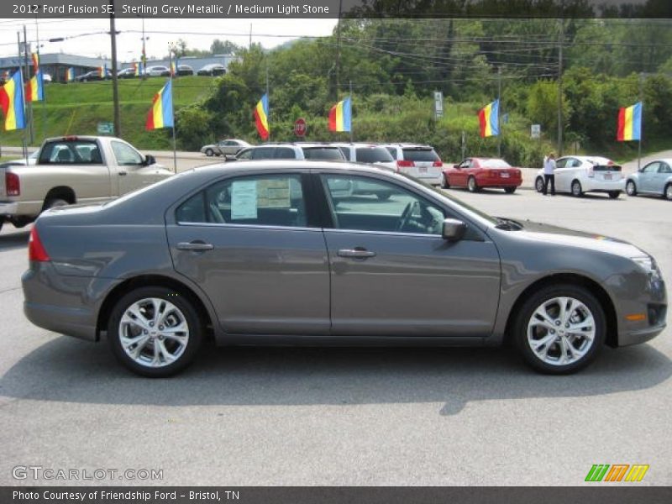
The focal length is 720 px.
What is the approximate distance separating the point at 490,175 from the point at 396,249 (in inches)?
906

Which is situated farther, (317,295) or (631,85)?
(631,85)

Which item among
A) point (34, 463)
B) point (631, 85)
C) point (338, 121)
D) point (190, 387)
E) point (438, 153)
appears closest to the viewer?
point (34, 463)

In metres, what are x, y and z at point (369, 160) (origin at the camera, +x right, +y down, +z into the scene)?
(1.10, -3.02, 23.95)

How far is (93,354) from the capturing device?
602cm

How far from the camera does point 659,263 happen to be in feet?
34.2

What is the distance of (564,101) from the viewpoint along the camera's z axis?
68562 mm

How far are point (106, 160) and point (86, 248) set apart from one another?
8640mm

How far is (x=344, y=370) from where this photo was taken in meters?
5.59

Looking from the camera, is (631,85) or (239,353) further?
(631,85)

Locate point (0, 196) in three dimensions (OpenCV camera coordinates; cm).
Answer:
(-572, -95, 1234)

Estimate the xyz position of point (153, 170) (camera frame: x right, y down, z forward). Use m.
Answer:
(-3.56, -1.60, 14.11)

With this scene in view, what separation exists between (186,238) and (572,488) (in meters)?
3.09

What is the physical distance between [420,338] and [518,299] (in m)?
0.79

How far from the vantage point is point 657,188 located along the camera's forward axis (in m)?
25.1

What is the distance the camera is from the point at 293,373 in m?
5.53

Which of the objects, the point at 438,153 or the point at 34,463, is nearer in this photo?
the point at 34,463

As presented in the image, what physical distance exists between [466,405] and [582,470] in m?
1.09

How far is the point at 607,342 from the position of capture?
554 centimetres

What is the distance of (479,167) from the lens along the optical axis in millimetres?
27844

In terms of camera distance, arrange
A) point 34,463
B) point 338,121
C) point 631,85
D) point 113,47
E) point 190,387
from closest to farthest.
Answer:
1. point 34,463
2. point 190,387
3. point 113,47
4. point 338,121
5. point 631,85

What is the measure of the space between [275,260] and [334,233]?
1.58 feet

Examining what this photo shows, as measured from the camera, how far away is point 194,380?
535 cm
